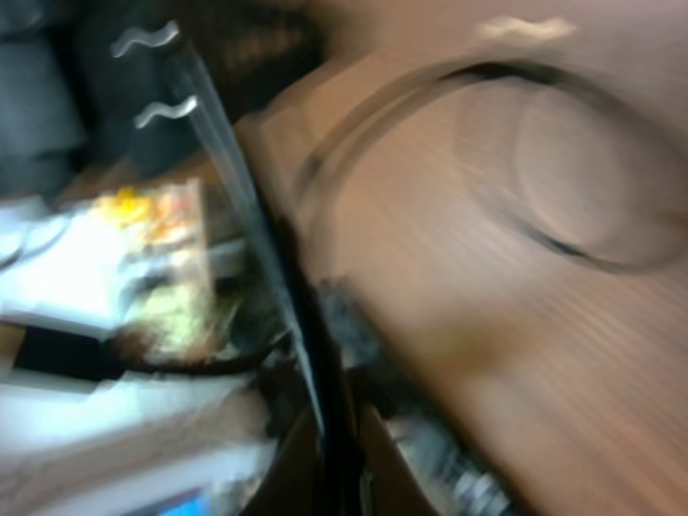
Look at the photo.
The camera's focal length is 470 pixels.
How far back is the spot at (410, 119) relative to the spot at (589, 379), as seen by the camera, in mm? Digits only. 84
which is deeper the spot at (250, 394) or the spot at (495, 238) spot at (250, 394)
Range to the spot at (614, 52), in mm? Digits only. 219
